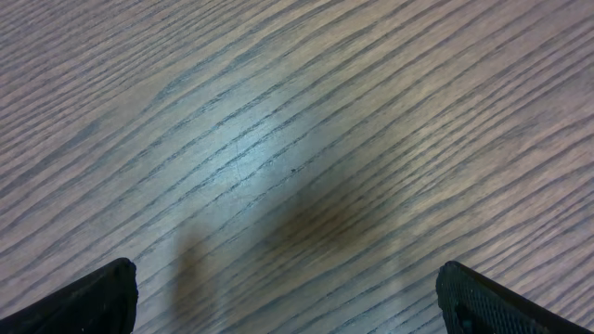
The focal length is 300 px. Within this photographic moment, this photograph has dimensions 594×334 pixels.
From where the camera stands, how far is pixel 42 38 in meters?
0.153

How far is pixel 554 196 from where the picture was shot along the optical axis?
15.1 centimetres

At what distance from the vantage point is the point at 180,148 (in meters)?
0.150

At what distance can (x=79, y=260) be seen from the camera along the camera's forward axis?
0.473ft

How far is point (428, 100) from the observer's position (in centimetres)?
15.4

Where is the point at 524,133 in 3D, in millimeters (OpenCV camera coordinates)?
(119, -17, 154)

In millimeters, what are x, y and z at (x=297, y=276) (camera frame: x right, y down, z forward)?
(2, 53, 146)

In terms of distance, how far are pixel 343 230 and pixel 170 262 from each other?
8.6cm

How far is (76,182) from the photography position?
0.483ft

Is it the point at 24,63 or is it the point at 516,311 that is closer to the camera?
the point at 516,311

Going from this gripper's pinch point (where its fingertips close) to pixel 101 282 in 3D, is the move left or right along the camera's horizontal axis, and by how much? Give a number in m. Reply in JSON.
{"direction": "left", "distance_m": 0.049}

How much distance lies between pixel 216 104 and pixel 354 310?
0.122 meters

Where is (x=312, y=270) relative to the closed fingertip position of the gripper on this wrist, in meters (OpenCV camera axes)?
(0.009, 0.016, 0.051)

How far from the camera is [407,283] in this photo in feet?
0.481

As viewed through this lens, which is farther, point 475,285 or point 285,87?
point 285,87

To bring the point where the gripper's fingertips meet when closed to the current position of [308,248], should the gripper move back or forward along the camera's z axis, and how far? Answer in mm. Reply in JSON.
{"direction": "forward", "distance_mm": 52}

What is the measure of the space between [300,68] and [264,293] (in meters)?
0.113

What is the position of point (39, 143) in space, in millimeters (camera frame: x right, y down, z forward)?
(-127, -11, 148)

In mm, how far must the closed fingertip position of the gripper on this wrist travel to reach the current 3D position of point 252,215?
57

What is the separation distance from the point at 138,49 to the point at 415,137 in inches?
5.84

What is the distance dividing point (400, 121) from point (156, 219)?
13.1 centimetres

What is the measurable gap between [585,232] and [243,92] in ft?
0.610

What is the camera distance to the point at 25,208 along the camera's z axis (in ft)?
0.478

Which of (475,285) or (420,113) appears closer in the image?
(475,285)

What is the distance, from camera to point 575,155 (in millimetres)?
153
